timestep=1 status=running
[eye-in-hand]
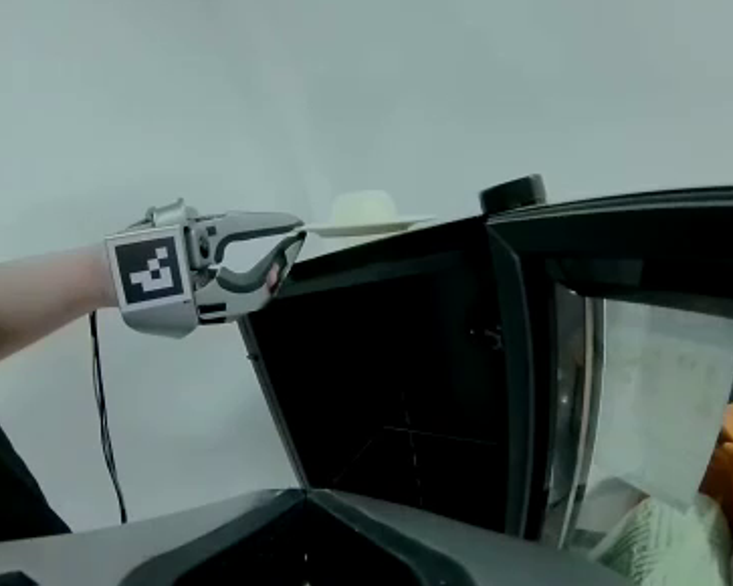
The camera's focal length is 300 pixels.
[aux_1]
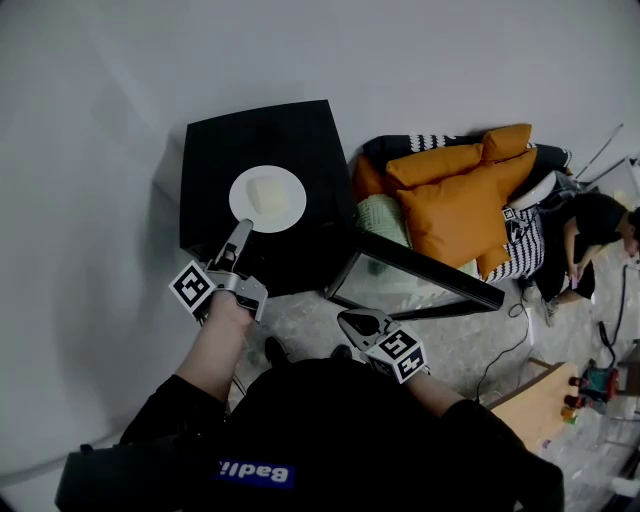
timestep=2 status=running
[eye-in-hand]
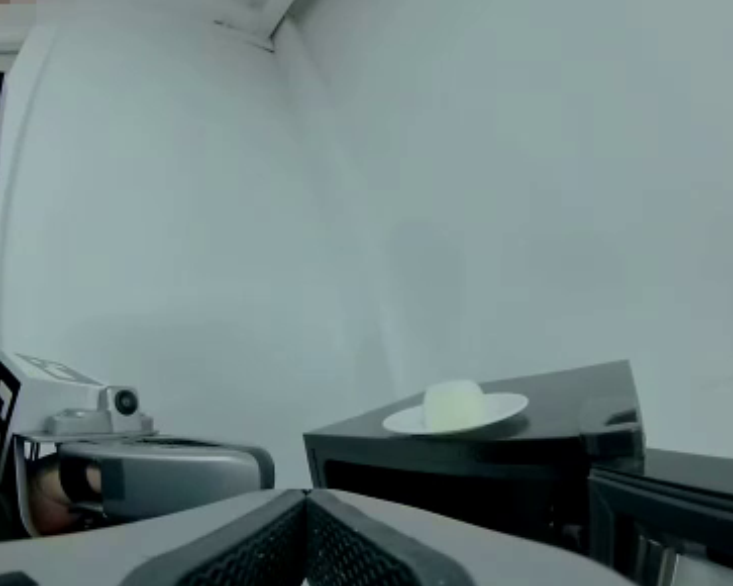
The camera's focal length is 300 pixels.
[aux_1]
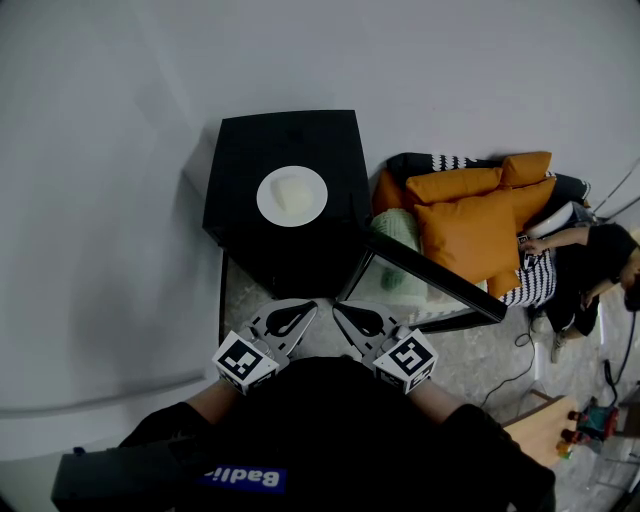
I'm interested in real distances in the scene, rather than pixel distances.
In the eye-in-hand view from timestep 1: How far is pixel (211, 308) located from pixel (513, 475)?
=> Around 24.2 cm, point to point.
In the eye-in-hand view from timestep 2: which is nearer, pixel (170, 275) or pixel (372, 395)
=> The nearer one is pixel (170, 275).
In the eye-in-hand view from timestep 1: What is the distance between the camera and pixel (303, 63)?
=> Maybe 76.8 cm.
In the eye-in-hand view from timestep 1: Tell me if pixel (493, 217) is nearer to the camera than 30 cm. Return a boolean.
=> true
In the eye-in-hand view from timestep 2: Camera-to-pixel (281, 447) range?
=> 66.6 cm or so.
